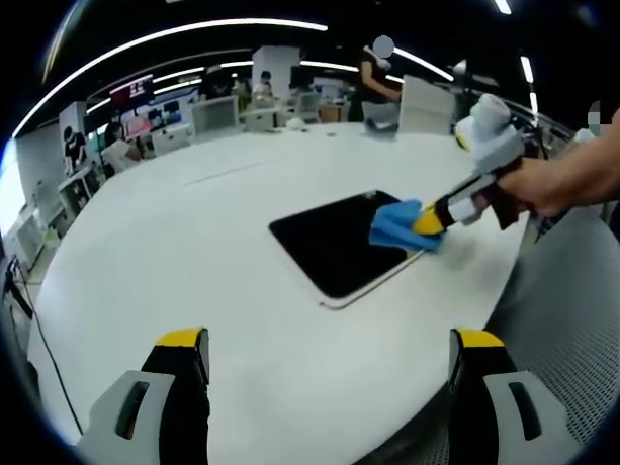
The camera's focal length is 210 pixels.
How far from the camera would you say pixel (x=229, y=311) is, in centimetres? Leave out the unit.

19.4

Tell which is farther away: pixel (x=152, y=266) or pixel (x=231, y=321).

pixel (x=152, y=266)

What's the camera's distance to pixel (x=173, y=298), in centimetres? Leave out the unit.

20.3

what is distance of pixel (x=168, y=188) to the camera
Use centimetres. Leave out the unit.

47.0

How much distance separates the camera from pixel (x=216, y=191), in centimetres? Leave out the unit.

42.4

